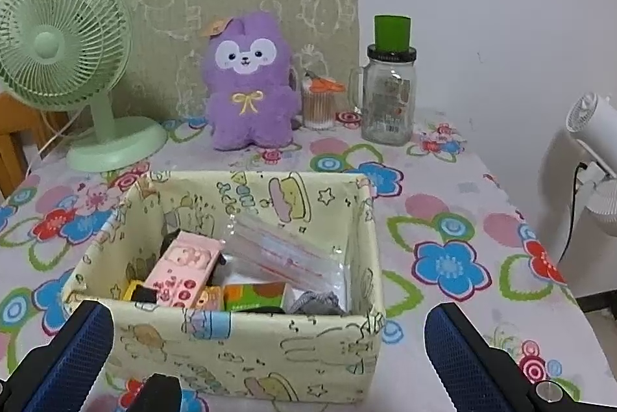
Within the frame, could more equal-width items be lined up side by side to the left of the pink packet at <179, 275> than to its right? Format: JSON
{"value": "no"}
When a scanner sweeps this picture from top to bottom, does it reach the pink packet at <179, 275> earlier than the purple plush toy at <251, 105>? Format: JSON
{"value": "no"}
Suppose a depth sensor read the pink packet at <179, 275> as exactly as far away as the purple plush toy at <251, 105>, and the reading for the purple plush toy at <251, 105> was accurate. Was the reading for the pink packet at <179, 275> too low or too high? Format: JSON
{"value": "too high"}
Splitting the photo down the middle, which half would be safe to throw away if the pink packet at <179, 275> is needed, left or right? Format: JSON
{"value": "right"}
